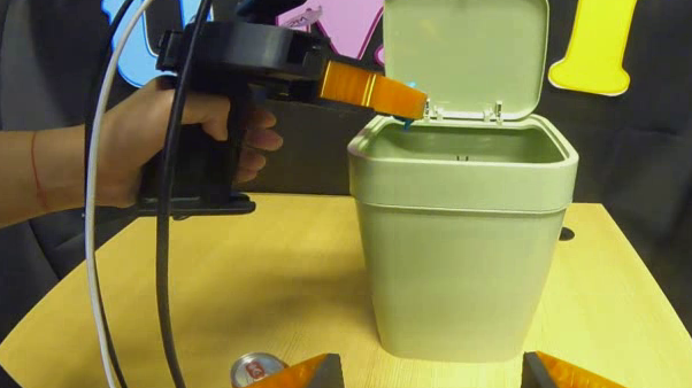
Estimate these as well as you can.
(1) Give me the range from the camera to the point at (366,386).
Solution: 0.366 meters
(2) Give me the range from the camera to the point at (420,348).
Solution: 0.384 meters
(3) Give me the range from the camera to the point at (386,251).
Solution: 0.325 meters
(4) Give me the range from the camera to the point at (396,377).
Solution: 0.375 meters
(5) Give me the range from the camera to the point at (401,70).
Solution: 0.422 meters
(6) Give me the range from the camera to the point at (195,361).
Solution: 0.416 meters
